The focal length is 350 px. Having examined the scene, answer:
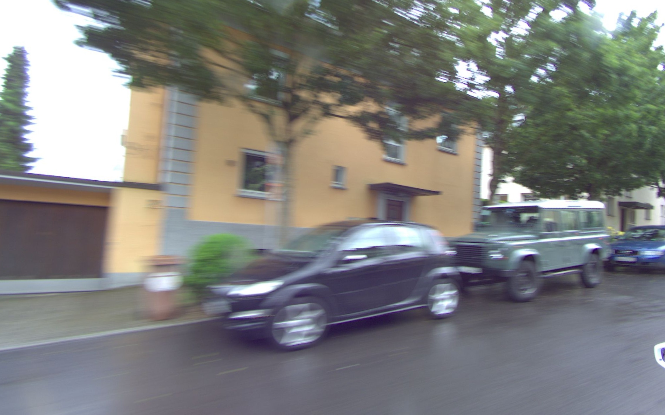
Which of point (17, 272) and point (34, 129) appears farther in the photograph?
point (34, 129)

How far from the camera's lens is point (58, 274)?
28.3 feet

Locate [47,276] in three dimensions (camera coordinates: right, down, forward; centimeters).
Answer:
(-695, 162, 853)

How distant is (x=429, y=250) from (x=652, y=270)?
32.5 ft

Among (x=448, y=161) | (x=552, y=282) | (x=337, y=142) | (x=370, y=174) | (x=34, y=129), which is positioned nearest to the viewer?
(x=552, y=282)

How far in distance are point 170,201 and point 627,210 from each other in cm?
2898

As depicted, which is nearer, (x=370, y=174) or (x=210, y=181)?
(x=210, y=181)

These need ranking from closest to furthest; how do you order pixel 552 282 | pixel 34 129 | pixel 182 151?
pixel 552 282, pixel 182 151, pixel 34 129

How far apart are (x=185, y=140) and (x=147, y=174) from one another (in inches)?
58.1

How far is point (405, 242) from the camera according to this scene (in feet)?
18.9

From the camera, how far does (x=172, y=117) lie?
29.5 ft

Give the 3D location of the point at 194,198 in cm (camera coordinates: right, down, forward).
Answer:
(-368, -23, 928)

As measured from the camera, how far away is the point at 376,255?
201 inches

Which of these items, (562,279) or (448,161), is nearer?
(562,279)

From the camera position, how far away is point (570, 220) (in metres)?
7.85

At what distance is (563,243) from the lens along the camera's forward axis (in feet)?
24.6

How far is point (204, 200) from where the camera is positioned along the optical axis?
30.9 feet

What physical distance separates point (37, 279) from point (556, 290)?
12.0 meters

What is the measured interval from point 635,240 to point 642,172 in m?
5.36

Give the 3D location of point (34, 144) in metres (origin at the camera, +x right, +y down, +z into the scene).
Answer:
(-15.31, -3.14, 18.00)

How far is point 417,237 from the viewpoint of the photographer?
219 inches

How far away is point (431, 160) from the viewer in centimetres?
1420

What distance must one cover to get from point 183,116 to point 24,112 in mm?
14448
